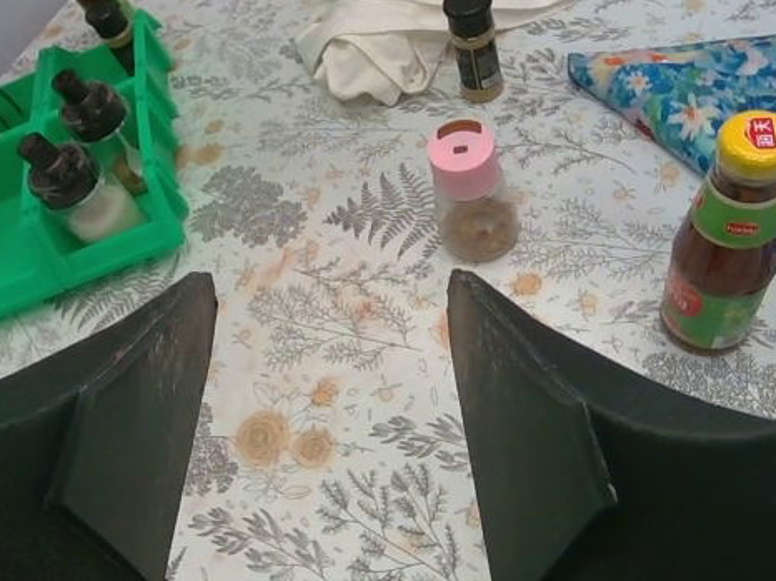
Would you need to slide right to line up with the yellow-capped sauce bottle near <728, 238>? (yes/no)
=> yes
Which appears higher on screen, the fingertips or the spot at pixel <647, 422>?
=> the fingertips
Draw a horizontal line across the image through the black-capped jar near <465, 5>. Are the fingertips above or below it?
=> below
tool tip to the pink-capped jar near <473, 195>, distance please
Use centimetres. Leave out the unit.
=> 32.0
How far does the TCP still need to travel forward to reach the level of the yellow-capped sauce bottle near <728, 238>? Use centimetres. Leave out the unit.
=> 11.7
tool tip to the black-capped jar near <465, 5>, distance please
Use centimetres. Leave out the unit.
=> 44.2
